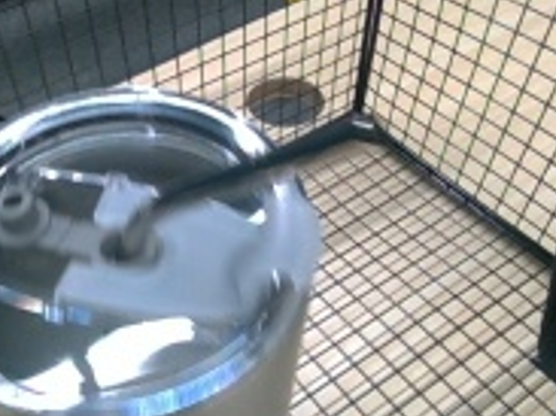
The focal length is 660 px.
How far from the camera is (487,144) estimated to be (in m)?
0.391

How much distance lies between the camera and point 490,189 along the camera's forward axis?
39.2cm

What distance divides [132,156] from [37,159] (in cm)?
2.2

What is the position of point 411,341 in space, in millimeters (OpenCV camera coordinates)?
(60, 62, 323)

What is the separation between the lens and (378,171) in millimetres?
396

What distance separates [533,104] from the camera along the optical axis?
443 millimetres

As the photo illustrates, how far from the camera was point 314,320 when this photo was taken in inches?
12.90

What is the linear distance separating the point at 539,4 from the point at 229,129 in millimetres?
431

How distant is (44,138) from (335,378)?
0.653 feet

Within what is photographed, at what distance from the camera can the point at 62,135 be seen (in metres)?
0.153

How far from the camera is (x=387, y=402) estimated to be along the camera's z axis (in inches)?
11.88

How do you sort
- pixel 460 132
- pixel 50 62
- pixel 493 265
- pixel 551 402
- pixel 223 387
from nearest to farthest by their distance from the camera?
pixel 223 387 → pixel 551 402 → pixel 493 265 → pixel 460 132 → pixel 50 62

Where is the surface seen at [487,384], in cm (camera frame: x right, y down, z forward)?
(9.0, 7.7, 31.1)

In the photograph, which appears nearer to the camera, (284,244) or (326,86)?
(284,244)

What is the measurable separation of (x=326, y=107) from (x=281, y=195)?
0.981 ft

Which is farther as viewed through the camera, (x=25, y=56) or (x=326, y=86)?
(x=25, y=56)

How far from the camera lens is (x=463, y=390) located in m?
0.308

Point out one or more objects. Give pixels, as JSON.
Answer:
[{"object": "steel tumbler", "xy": [132, 341]}]
